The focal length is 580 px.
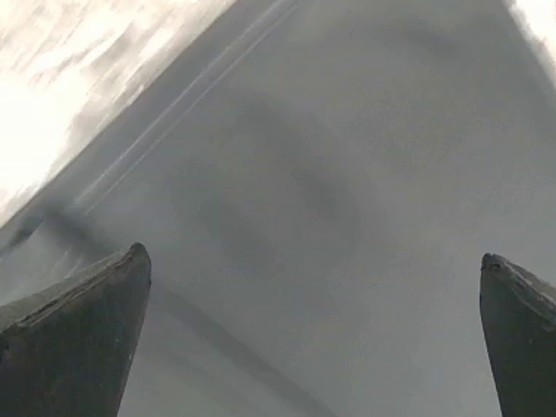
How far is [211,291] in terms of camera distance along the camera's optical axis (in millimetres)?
277

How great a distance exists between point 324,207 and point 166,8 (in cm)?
11.3

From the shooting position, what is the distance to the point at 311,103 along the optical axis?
0.260 meters

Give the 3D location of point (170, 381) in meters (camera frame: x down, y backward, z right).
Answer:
(0.084, -0.288, -0.051)

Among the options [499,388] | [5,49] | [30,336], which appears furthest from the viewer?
[5,49]

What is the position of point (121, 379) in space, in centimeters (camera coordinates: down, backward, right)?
(3.9, -13.7, -3.6)

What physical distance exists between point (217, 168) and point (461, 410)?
0.210 m

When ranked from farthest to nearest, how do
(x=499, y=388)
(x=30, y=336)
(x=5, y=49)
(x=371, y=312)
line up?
1. (x=371, y=312)
2. (x=5, y=49)
3. (x=499, y=388)
4. (x=30, y=336)

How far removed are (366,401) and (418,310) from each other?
60 millimetres

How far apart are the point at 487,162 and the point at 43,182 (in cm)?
21.0

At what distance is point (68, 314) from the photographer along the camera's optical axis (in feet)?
0.361

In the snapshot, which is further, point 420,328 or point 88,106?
point 420,328

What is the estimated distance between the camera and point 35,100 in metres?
0.235

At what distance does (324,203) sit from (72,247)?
4.49 inches

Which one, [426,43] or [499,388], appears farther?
[426,43]

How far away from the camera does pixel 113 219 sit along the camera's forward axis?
257 millimetres

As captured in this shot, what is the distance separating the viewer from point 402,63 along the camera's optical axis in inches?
10.34

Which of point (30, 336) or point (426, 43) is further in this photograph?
point (426, 43)

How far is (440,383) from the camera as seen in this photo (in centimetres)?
32.7

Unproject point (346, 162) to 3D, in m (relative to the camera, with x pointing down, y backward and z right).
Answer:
(-0.022, -0.272, 0.033)

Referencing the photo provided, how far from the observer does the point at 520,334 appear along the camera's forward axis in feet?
0.368

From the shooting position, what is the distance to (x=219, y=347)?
0.944ft

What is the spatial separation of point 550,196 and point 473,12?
112 mm
